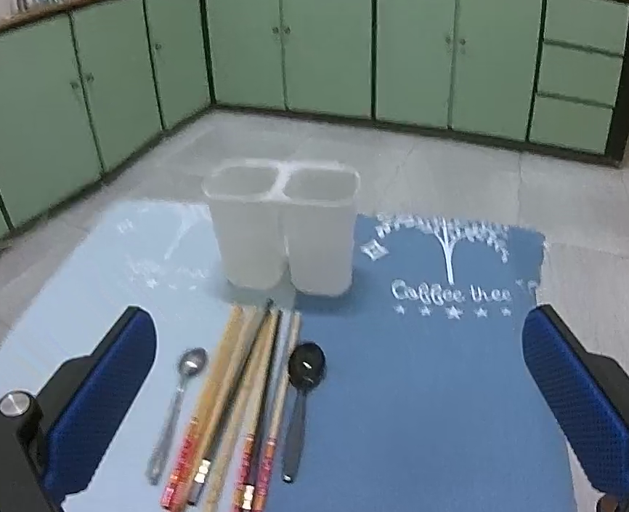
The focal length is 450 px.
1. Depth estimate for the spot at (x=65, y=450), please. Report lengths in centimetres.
7.1 centimetres.
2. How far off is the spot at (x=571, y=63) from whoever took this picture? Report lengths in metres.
The spot at (x=571, y=63) sits about 1.498 metres away.
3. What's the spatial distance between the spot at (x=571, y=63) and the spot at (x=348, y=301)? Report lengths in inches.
Just about 65.3 inches.
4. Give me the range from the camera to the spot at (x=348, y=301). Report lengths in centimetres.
Maybe 48.4 centimetres.
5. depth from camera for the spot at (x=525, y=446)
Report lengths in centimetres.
Somewhere near 32.8 centimetres.
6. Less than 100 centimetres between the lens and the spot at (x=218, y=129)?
no
